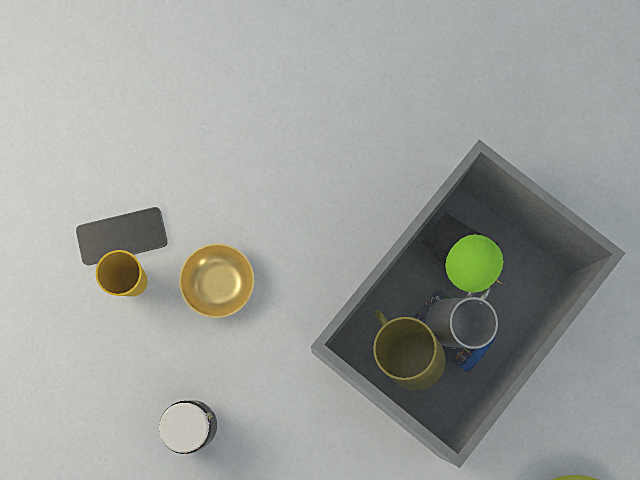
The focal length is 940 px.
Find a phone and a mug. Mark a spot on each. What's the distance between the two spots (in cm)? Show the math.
Phone: at (122, 234), depth ~ 153.6 cm
Mug: at (466, 321), depth ~ 143.5 cm
Gap in the image plane ~ 56.2 cm
Depth gap = 153.6 - 143.5 = 10.1 cm
Total distance = sqrt(gap in the image plane**2 + depth gap**2) = sqrt(56.2**2 + 10.1**2) = 57.1 cm
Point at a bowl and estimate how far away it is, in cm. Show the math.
Pixel: (216, 280)
Opposite edges: (179, 280), (253, 280)
Size in the image = 253 - 179 = 74 px
True size ~ 11.8 cm
Distance = focal length * true size / size in the image = 940 * 11.8 / 74 = 149.9 cm
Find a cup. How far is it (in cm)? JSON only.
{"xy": [121, 274], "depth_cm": 152.9}
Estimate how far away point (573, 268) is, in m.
1.501
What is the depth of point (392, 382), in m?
1.504
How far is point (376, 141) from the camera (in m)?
1.571
